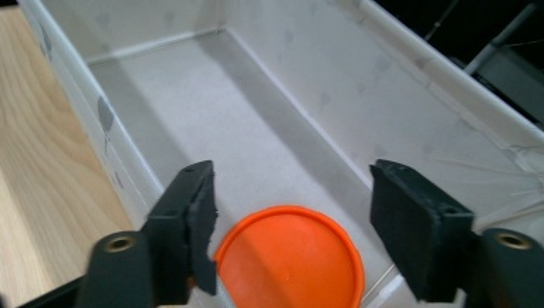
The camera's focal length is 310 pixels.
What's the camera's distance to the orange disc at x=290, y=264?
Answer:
Approximately 0.326 meters.
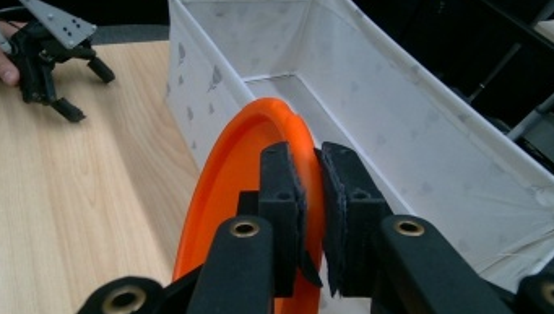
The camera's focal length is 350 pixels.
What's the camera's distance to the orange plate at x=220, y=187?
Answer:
Approximately 0.223 meters.
